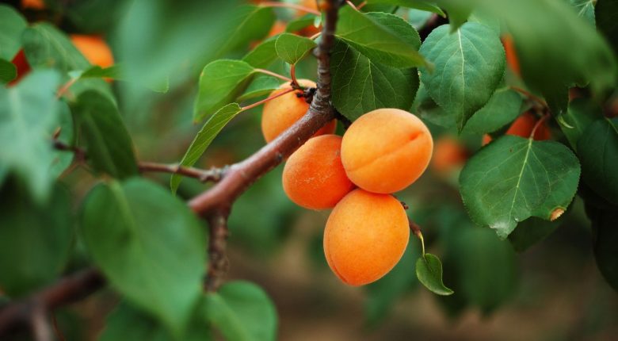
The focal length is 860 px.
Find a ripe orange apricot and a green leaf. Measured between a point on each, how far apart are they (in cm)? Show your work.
Ripe orange apricot: at (365, 236), depth ≈ 42.3 cm
Green leaf: at (147, 248), depth ≈ 34.9 cm
Gap across the image ≈ 9.4 cm
Depth gap = 42.3 - 34.9 = 7.4 cm
Total distance = √(gap across the image² + depth gap²) = √(9.4² + 7.4²) = 12.0 cm
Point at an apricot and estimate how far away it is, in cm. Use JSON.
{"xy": [386, 150], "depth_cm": 41.6}
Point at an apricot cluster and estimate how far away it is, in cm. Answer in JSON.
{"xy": [357, 185], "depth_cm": 43.6}
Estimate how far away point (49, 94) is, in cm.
35.1
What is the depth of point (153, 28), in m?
0.318
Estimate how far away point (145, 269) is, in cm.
34.3
